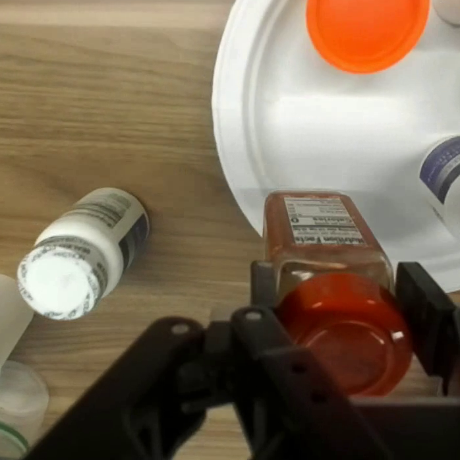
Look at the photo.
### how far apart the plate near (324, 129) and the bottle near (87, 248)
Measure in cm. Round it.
14

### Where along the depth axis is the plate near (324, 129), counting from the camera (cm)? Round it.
27

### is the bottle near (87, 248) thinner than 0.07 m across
yes

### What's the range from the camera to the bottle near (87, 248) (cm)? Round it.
23

